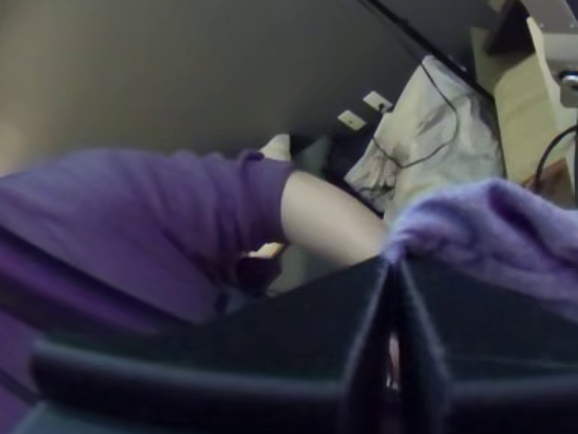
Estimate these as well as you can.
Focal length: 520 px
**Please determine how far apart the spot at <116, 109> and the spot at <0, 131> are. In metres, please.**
Around 0.961 metres.

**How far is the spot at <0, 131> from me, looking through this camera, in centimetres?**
Estimated at 268.8 centimetres.

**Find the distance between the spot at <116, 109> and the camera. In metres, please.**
Roughly 2.337 metres.

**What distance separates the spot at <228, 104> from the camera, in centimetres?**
Around 220.2 centimetres.

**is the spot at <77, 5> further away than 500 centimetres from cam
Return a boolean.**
false

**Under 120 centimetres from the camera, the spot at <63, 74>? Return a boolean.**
false

